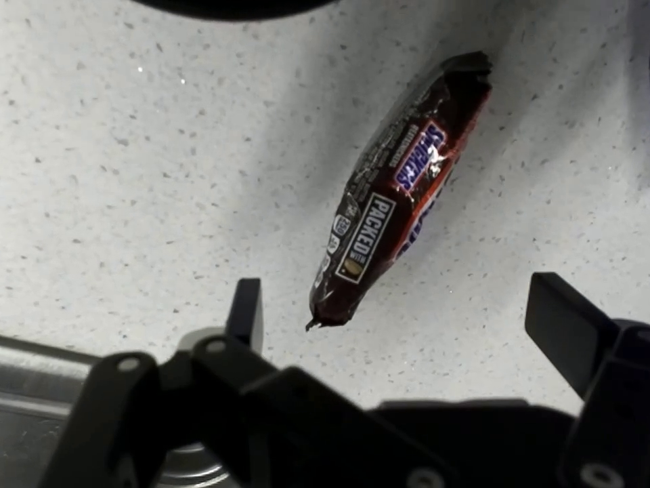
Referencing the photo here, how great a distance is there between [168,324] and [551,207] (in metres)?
0.181

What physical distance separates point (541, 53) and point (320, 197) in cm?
9.8

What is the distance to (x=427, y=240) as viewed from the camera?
0.742ft

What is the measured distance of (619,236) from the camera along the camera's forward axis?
9.88 inches

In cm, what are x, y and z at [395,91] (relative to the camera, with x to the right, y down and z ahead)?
(2.6, -5.6, 18.4)

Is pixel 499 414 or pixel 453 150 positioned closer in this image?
pixel 499 414

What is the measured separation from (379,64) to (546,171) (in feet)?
0.305

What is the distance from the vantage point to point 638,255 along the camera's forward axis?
10.28 inches

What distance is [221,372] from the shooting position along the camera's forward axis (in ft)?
0.347

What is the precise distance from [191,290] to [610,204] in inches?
7.72

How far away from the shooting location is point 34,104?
15.8 centimetres

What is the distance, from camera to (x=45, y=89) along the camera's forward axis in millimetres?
157

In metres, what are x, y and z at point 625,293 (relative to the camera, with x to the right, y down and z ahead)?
(0.161, 0.027, 0.276)

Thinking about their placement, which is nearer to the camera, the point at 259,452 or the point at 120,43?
the point at 259,452

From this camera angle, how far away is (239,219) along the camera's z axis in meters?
0.198

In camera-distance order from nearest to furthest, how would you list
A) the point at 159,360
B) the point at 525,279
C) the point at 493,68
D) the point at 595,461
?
the point at 595,461 → the point at 493,68 → the point at 159,360 → the point at 525,279

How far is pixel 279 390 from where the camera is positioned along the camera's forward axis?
93 millimetres

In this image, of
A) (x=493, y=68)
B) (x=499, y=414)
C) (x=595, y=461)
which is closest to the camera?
(x=595, y=461)

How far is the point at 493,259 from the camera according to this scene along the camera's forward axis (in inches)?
9.49

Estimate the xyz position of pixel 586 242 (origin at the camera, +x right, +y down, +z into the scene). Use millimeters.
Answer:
(127, -1, 248)

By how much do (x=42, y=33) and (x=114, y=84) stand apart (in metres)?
0.024

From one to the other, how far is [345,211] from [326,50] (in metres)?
0.058

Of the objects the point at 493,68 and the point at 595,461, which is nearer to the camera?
the point at 595,461
